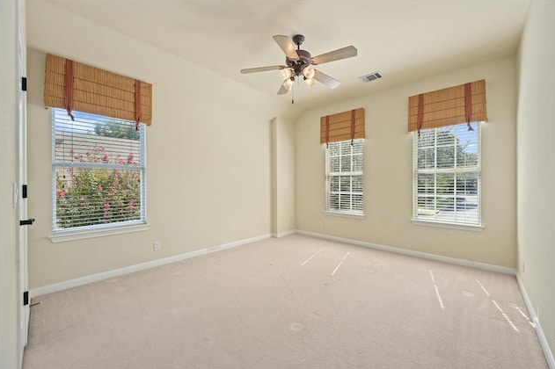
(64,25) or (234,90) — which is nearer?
(64,25)

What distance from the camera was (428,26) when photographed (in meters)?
2.74

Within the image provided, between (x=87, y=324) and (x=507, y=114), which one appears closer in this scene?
(x=87, y=324)

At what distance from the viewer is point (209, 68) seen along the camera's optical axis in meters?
3.71

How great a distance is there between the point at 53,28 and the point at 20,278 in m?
2.46

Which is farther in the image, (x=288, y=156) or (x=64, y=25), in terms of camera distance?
(x=288, y=156)

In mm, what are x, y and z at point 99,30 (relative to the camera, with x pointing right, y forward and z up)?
(-1936, 2713, 1681)

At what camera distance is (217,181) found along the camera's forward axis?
453cm

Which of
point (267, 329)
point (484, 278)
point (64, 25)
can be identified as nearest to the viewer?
point (267, 329)

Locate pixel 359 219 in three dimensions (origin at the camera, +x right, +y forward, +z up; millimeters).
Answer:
(1598, 4872, -680)

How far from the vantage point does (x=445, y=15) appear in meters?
2.56

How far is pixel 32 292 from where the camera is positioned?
8.81 ft

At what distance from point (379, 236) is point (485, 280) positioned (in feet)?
5.42

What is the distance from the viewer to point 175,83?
3.71m

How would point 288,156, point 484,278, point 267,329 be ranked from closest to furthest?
point 267,329 < point 484,278 < point 288,156

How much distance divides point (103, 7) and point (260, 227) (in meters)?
4.16

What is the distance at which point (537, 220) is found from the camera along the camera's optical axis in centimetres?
216

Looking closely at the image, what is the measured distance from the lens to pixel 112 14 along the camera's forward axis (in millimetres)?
2534

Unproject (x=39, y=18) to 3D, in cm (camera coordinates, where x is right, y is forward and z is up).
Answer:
(-233, 244, 162)

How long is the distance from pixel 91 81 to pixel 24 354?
2813mm

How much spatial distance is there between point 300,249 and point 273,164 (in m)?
1.96

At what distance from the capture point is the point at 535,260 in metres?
2.25

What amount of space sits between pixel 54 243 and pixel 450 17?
16.3 feet
